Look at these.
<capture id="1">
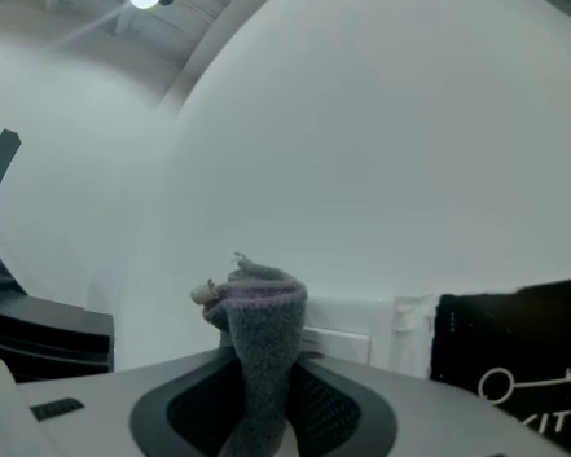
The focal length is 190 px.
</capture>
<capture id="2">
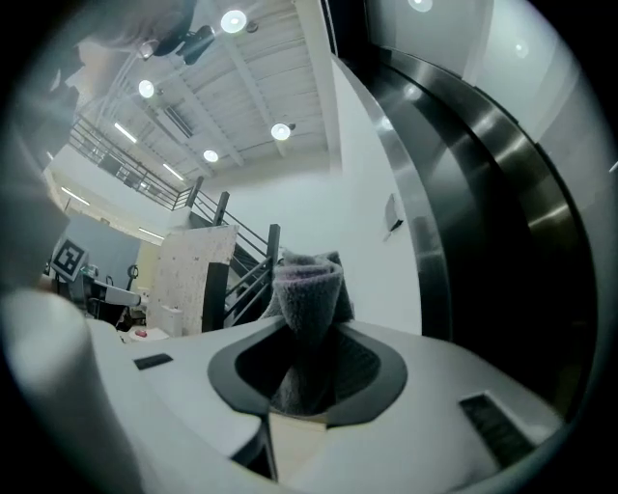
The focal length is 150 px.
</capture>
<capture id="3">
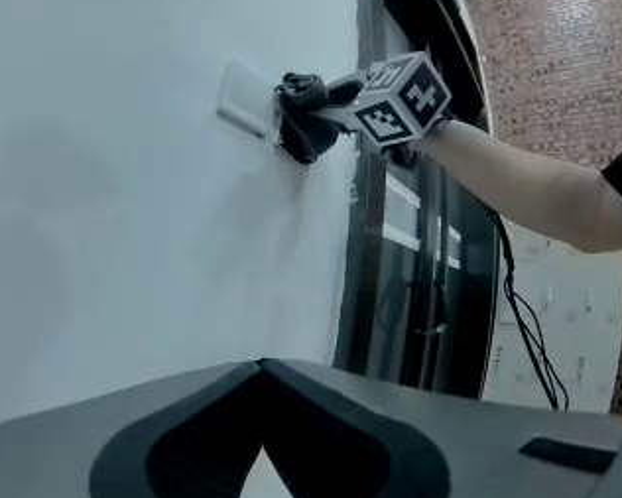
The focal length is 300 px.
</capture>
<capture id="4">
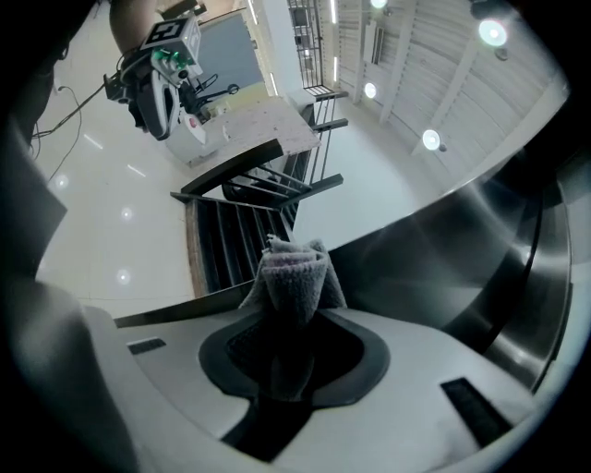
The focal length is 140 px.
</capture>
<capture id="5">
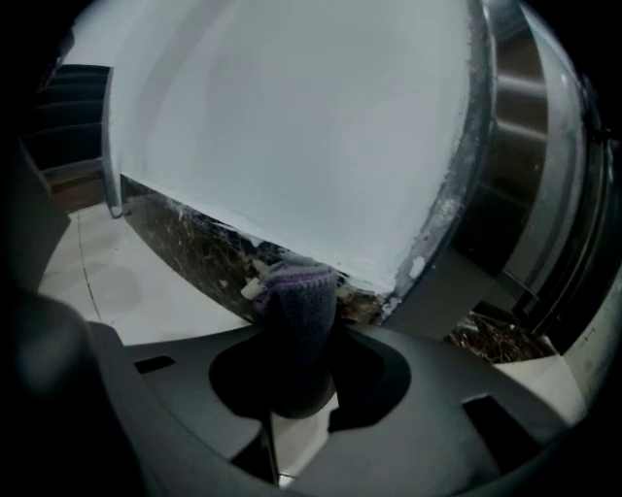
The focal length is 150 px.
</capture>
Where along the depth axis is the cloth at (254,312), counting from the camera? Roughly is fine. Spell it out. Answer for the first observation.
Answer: seven centimetres
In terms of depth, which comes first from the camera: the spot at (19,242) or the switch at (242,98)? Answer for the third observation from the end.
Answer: the spot at (19,242)
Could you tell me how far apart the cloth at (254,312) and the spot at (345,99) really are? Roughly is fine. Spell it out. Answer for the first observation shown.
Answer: seventeen centimetres
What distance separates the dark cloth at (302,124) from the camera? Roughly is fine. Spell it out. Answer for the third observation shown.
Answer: forty-one centimetres
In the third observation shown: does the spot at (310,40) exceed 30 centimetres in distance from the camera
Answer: yes
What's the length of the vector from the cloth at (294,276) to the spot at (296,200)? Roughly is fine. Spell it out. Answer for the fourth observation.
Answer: two hundred thirty-six centimetres
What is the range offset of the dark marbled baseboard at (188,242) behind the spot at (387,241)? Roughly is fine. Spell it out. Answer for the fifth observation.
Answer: five centimetres
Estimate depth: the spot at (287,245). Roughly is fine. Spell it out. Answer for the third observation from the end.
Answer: forty-three centimetres
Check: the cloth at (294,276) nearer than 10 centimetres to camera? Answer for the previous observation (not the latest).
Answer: yes
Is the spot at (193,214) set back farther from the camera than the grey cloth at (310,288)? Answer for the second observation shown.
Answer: yes
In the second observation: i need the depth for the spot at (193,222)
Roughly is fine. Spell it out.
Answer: three hundred twenty-seven centimetres
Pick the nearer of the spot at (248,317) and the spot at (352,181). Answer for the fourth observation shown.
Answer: the spot at (248,317)
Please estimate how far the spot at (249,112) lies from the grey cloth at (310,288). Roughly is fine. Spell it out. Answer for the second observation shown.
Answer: five hundred eighteen centimetres
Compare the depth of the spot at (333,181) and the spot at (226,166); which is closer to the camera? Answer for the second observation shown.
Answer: the spot at (333,181)
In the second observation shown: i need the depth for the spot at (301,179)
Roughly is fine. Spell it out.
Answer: four hundred fourteen centimetres
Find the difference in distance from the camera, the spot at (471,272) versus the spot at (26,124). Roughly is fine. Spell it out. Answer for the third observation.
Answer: one hundred eighty-one centimetres
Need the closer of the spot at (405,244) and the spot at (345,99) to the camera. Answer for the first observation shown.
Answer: the spot at (405,244)
